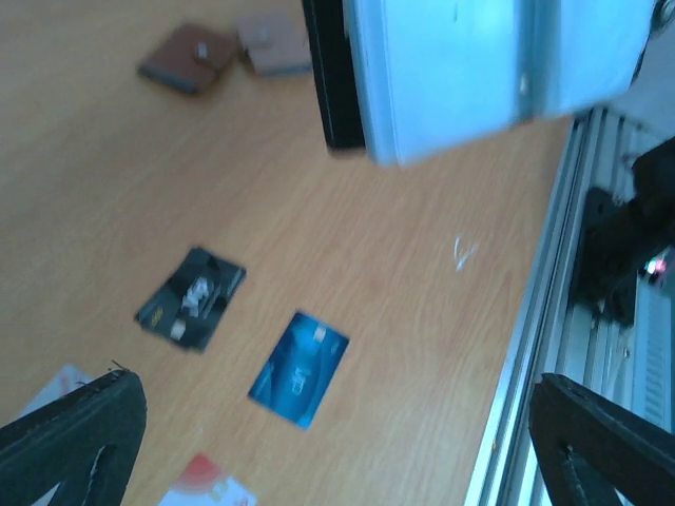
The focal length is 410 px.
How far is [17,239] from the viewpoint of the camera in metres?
0.34

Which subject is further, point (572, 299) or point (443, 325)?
point (572, 299)

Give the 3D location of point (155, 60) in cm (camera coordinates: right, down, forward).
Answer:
(-20.1, -21.3, 46.0)

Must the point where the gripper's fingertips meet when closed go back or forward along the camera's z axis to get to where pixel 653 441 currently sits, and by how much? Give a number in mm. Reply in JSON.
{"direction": "back", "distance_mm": 32}

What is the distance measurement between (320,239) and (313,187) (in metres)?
0.07

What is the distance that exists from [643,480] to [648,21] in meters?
0.17

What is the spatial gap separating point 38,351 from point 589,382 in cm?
47.3

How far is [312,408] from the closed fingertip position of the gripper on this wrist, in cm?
24.7

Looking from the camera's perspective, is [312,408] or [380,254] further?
[380,254]

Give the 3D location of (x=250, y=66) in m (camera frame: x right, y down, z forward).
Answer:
(-0.105, -0.229, 0.514)

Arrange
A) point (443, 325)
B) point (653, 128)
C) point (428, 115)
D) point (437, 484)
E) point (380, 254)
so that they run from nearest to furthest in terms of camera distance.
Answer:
point (428, 115) → point (437, 484) → point (443, 325) → point (380, 254) → point (653, 128)

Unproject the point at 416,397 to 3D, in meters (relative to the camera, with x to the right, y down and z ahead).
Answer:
(0.069, 0.125, 0.347)

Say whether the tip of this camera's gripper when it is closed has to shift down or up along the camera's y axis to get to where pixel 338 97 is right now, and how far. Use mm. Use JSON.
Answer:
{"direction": "up", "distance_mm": 89}

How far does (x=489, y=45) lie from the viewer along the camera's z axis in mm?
143

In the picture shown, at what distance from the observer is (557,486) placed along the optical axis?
8.2 cm

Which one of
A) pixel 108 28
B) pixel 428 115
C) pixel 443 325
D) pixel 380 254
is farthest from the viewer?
pixel 108 28

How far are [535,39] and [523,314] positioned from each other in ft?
1.07

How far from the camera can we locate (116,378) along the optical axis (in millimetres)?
86

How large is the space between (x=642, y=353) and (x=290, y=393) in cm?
36.6

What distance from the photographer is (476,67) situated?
0.14m

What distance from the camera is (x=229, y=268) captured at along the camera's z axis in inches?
14.50

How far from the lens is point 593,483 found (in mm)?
79

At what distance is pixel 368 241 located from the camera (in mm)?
419

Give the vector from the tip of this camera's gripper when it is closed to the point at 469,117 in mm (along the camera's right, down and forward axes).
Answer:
(49, -82, 56)

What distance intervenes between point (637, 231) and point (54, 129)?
0.60m

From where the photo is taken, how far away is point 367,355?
357 mm

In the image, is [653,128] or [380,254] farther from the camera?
[653,128]
